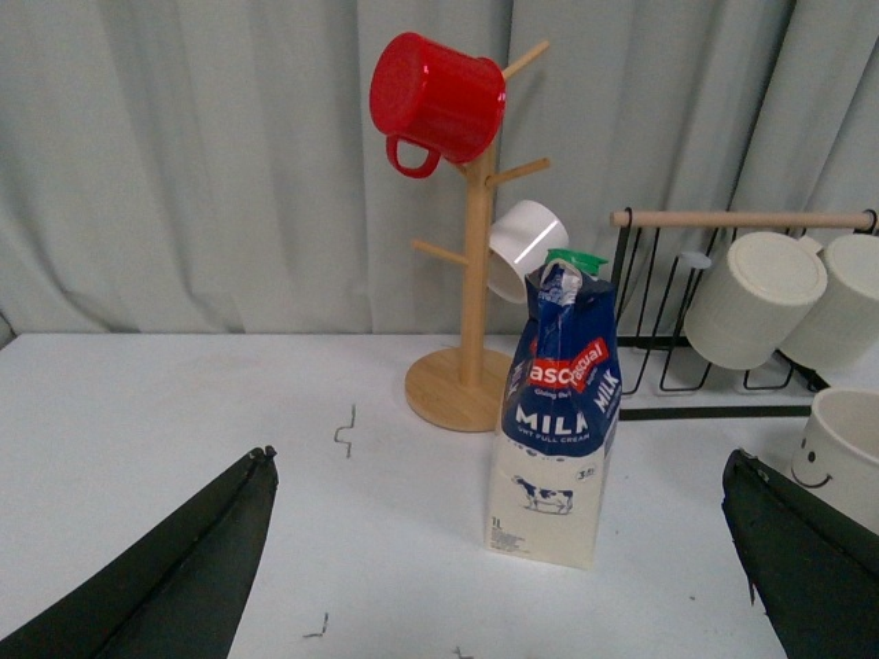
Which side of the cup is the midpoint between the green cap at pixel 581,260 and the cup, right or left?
right
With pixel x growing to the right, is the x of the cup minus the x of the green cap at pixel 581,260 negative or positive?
negative
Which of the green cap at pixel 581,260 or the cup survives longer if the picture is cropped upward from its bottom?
the cup
